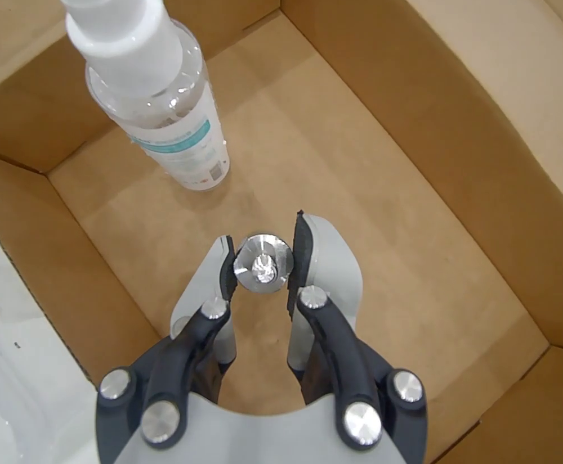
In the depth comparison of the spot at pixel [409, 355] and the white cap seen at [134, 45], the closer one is the white cap seen at [134, 45].
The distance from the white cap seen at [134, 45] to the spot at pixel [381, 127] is 6.4 inches.
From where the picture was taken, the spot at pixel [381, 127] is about 7.4 inches away.
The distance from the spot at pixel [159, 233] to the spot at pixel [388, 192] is 6.0 inches.
